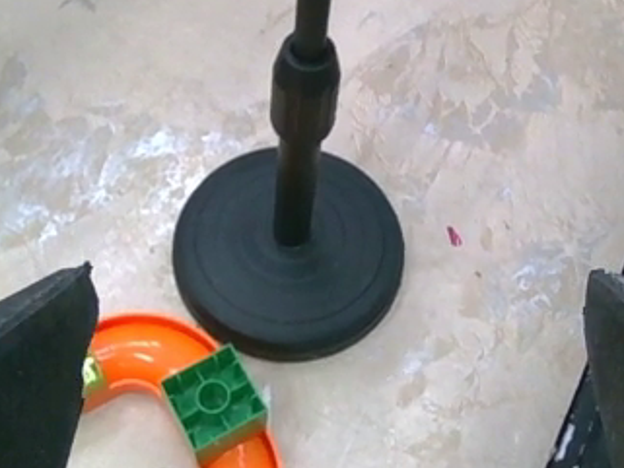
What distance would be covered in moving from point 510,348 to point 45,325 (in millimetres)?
300

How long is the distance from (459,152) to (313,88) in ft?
0.574

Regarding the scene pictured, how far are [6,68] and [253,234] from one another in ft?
0.563

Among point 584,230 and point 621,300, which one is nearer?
point 621,300

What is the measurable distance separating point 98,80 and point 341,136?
135mm

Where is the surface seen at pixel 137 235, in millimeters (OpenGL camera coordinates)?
(-83, 0, -413)

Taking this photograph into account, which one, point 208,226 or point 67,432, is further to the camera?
point 208,226

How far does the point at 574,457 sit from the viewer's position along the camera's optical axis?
0.370 m

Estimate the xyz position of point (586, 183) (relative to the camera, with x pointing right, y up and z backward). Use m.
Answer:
(0.149, 0.027, -0.442)

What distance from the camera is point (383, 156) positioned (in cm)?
44.3

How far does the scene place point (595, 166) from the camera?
1.472 ft

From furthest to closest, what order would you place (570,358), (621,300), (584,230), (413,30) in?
(413,30) > (584,230) > (570,358) > (621,300)

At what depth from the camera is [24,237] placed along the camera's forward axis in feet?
1.342

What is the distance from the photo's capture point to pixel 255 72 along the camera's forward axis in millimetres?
465

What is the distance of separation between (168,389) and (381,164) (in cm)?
16.7

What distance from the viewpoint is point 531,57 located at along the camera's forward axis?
48.4 centimetres

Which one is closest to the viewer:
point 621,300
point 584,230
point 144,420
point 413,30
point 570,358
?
point 621,300

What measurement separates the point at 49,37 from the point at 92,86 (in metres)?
0.043

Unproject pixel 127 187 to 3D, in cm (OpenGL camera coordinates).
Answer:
(-9.1, 2.4, -42.5)

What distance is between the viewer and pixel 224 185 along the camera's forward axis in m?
0.414

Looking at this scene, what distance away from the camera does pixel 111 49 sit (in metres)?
0.467

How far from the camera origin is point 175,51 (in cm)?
46.9

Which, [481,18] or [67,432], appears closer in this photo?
[67,432]
